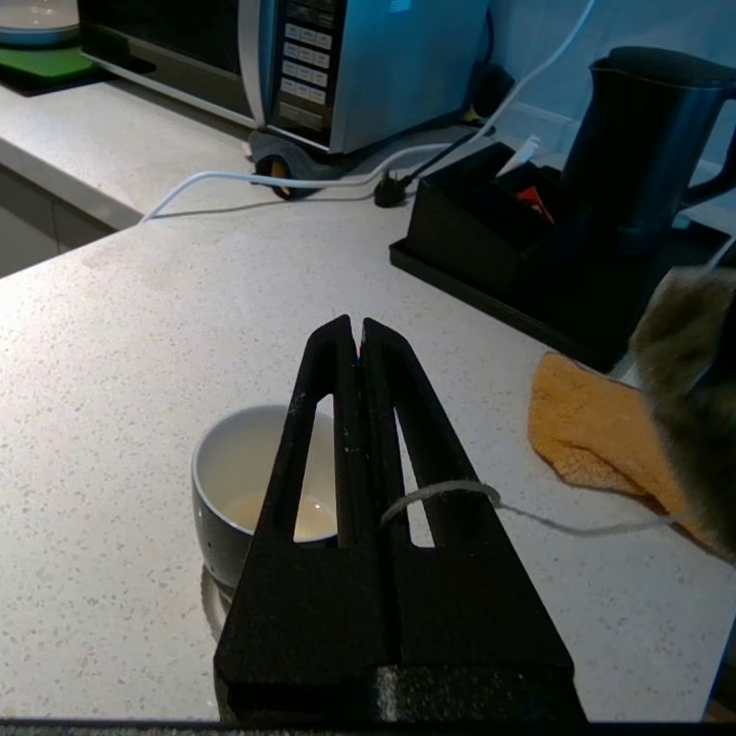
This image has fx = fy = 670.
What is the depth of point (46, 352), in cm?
52.5
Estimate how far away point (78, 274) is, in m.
0.612
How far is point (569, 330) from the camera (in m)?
0.590
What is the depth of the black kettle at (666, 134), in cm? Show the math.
Real size ≈ 20.0 cm
Endpoints: (635, 250), (688, 54)
Apparent size = √((688 - 635)² + (250 - 54)²) = 203 px
Depth = focal length × real size / apparent size = 670 × 20.0 / 203 = 66.0 cm
